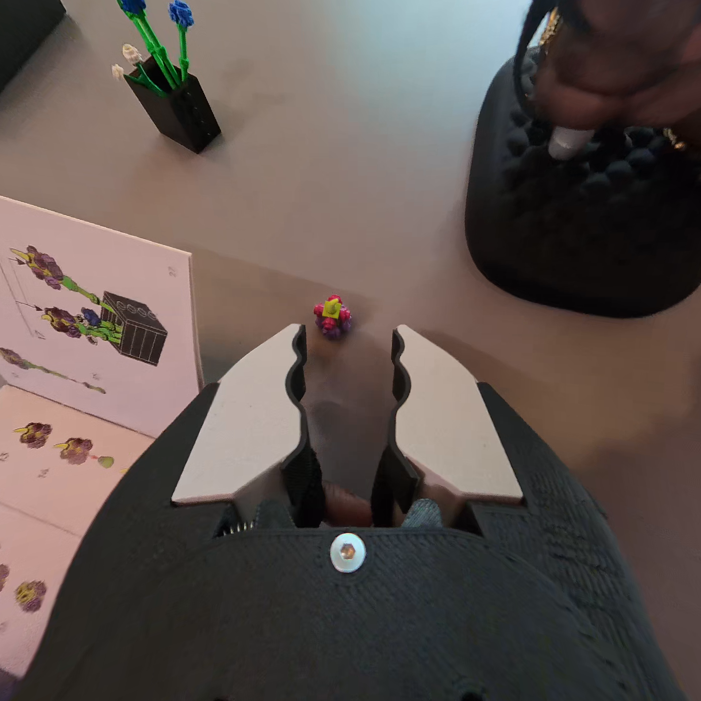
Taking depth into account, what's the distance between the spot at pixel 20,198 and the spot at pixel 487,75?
They're about 12.8 in apart.
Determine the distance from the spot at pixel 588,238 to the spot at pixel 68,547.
Somewhere around 11.4 in.
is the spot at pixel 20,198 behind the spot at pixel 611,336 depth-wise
yes
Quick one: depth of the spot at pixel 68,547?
About 5.2 in from the camera.
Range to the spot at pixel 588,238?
About 6.0 in.
